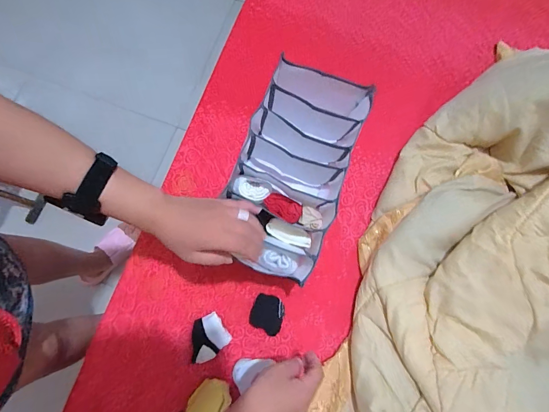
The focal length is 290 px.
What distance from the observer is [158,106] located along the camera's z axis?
1.752m

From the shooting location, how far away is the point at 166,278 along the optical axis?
1.801 ft

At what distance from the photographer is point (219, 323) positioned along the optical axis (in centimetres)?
52.7

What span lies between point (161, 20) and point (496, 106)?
150.7 centimetres

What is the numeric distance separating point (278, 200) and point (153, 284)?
0.913 ft

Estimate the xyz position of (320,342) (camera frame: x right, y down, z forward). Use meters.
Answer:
(0.085, 0.251, 0.545)

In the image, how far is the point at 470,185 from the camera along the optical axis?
1.771ft

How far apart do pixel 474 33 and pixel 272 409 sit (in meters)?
0.878

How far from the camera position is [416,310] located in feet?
1.664

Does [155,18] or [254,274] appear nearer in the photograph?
[254,274]

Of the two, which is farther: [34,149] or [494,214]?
[494,214]

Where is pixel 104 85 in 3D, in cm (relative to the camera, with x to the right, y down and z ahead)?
(-96.1, -68.2, 166.7)

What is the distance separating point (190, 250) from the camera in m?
0.356

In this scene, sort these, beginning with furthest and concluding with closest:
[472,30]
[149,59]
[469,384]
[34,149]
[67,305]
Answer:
[149,59] → [67,305] → [472,30] → [469,384] → [34,149]

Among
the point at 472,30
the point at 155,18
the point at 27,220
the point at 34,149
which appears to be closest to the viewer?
the point at 34,149

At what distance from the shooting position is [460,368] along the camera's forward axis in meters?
0.489

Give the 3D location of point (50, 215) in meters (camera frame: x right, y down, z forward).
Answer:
(-0.793, 0.035, 1.046)

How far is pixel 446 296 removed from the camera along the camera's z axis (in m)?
0.503

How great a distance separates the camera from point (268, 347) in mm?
540

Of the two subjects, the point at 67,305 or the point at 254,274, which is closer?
the point at 254,274

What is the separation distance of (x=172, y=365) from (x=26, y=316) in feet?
0.862

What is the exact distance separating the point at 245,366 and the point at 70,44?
1.843m

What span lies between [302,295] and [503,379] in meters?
0.350
